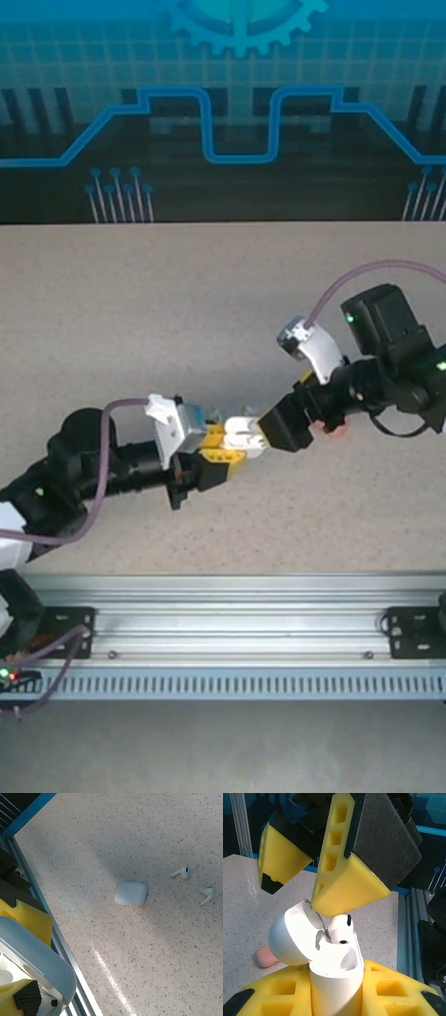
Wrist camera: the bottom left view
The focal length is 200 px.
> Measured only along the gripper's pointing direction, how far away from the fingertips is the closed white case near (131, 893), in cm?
The closed white case near (131, 893) is 26 cm ahead.
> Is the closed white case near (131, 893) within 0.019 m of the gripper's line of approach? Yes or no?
No.
